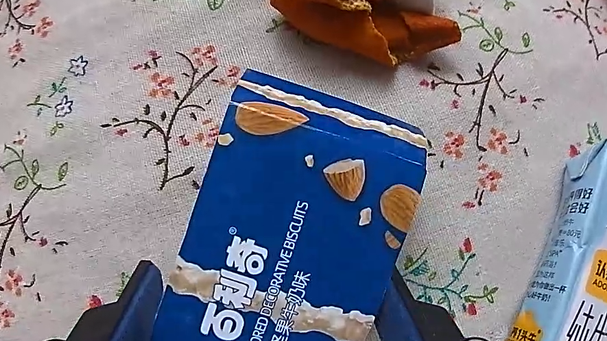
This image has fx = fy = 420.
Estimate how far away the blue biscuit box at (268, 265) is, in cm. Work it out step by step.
Real size ≈ 5.3 cm
Edge pixels: (183, 235), (381, 305)
Size in the image = √((381 - 183)² + (305 - 235)²) = 210 px
Distance = focal length · real size / size in the image = 420 · 5.3 / 210 = 10.6 cm
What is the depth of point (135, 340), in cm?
8.9
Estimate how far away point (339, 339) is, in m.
0.100
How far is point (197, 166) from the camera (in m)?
0.153
